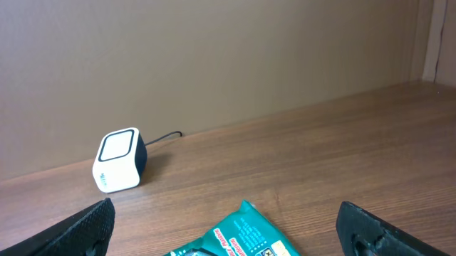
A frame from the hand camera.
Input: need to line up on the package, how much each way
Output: For the TCP to aim directly at the package, the required in-plane correction is 0.021 m to the right and 0.156 m down.
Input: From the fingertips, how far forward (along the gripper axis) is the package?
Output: Ignoring sideways offset, the package is ahead of the fingertips along the approach axis by 0.120 m.
